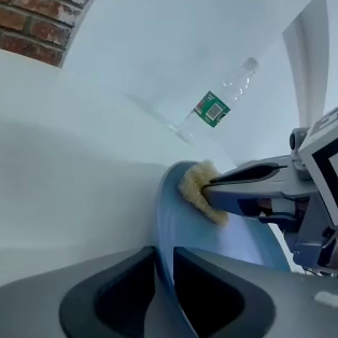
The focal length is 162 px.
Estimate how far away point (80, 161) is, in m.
0.14
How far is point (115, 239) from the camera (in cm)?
11.8
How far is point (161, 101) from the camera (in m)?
0.38
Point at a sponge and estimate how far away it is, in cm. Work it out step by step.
Pixel: (196, 188)
Edges: (195, 164), (206, 216)
Size in the image = √((206 − 195)² + (216 − 164)²) = 53 px
Actual size ≈ 6.9 cm
Distance from the camera = focal length × actual size ÷ size in the image = 162 × 6.9 ÷ 53 = 21.1 cm
